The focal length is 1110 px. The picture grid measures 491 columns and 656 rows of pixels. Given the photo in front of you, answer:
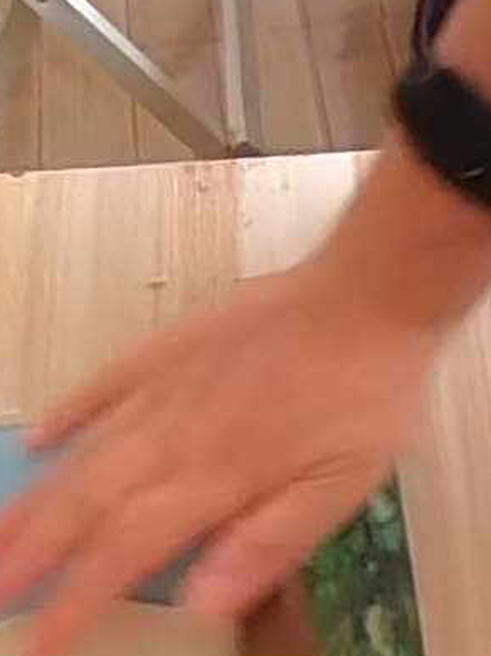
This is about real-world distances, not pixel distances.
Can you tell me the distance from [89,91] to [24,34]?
16.45 inches

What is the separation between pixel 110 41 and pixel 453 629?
70.8 cm

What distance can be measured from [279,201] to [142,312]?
0.073 metres

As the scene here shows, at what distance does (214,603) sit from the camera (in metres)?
0.317

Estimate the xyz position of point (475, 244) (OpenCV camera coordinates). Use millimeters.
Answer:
(66, -24, 322)

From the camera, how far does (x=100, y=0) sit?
134.8cm

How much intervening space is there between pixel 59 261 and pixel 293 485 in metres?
0.152

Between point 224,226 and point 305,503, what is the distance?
0.147 meters

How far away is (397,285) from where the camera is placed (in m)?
0.326

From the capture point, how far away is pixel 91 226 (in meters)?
0.441

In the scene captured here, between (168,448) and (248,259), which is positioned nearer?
(168,448)

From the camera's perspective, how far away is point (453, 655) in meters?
0.349

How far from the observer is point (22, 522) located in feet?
1.137

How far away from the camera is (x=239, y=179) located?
1.465 feet

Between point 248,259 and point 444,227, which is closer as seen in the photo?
point 444,227

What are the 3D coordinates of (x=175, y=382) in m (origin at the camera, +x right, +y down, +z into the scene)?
(-0.022, 0.017, 0.348)

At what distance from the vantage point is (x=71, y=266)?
1.407 ft

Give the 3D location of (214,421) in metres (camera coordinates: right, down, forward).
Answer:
(-0.009, 0.028, 0.339)

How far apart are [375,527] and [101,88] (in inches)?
43.13

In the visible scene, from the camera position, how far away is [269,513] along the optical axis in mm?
324
